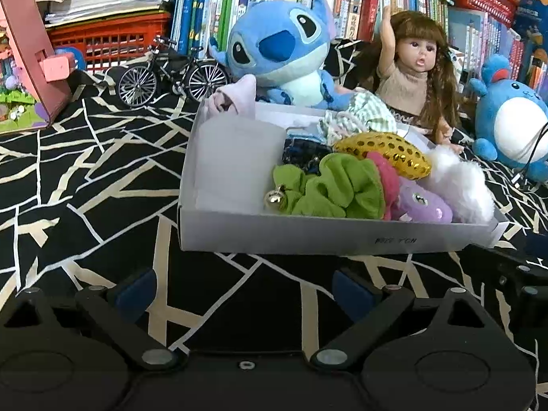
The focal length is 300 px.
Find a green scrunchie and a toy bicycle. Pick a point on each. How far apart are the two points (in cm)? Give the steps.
Green scrunchie: pixel (343, 188), depth ≈ 18.0 cm
Toy bicycle: pixel (172, 73), depth ≈ 41.5 cm
Difference in the image plane ≈ 25.3 cm
Depth difference = 41.5 - 18.0 = 23.5 cm
Total distance = √(difference in the image plane² + depth difference²) = √(25.3² + 23.5²) = 34.5 cm
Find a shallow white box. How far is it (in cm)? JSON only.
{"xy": [328, 232], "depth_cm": 18.1}
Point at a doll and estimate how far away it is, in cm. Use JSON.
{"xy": [414, 66], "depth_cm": 38.7}
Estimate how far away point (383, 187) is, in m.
0.175
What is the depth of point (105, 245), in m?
0.179
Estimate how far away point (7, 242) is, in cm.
16.2
